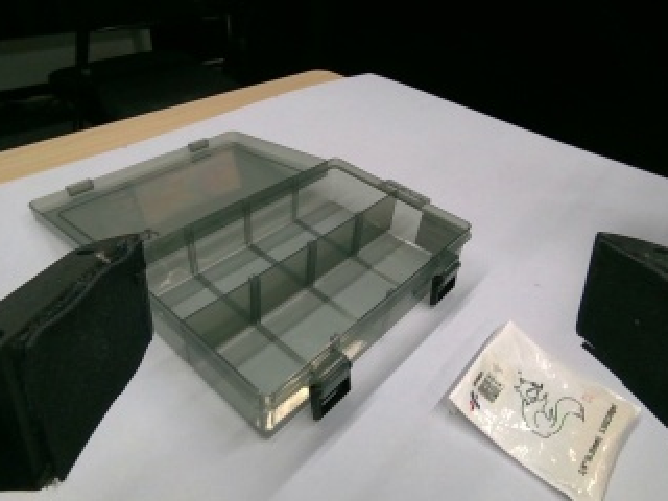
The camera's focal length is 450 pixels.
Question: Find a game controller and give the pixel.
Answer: Not in view

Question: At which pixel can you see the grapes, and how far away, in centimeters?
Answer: Can't see any grapes

Question: From this vantage point, how far off is pixel column 335, row 324?
Answer: 29.0 centimetres

Question: What's the depth to pixel column 264, row 420?
Answer: 21.4 centimetres

